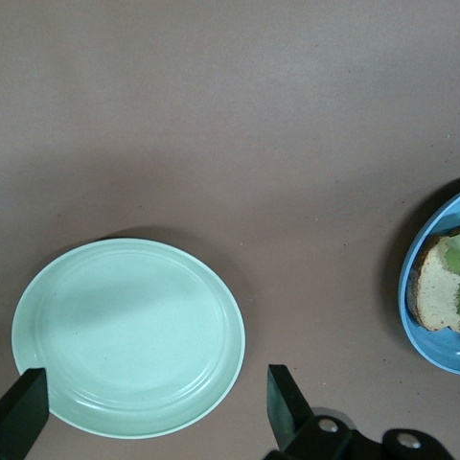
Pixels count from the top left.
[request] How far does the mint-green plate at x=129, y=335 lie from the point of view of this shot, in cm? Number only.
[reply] 34.0
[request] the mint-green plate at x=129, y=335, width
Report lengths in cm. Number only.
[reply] 19.7
